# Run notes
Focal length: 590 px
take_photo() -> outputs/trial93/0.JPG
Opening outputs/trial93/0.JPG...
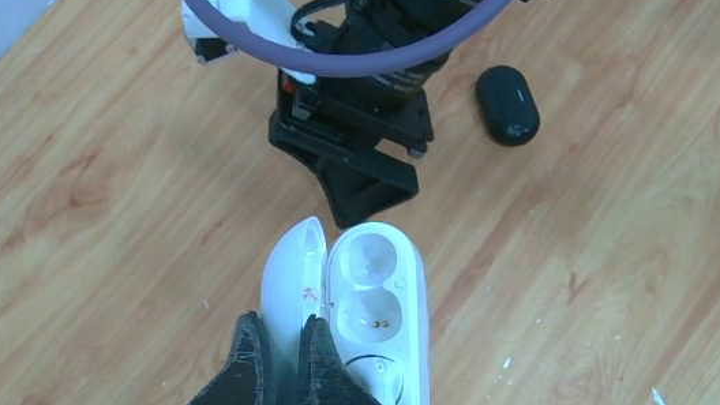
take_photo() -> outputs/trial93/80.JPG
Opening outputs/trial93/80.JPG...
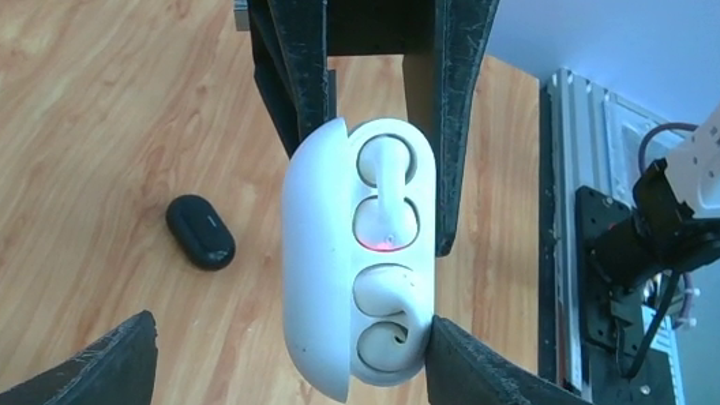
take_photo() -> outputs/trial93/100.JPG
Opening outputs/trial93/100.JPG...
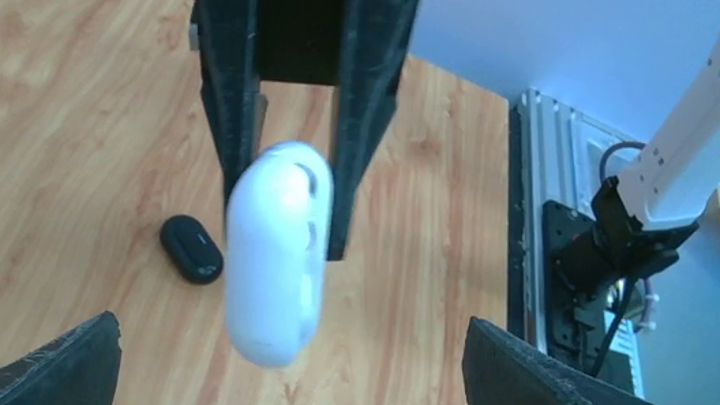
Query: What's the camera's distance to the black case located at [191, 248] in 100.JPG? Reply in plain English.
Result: About 0.489 metres.
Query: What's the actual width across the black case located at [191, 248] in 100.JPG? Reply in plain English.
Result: Probably around 0.038 metres.
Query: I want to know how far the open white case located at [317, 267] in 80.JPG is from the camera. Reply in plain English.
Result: I'd estimate 0.130 metres.
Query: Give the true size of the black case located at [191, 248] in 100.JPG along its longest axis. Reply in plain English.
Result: Probably 0.065 metres.
